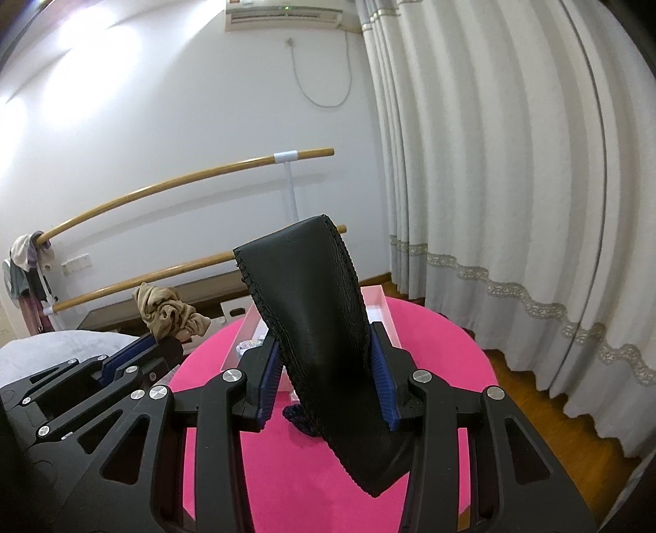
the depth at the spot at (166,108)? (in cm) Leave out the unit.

120.7

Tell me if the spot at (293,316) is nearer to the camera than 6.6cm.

No.

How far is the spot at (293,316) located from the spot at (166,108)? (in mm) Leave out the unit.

1835

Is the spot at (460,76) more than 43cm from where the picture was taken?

Yes.

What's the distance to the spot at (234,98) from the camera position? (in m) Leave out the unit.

1.350

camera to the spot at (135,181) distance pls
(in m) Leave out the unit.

1.291

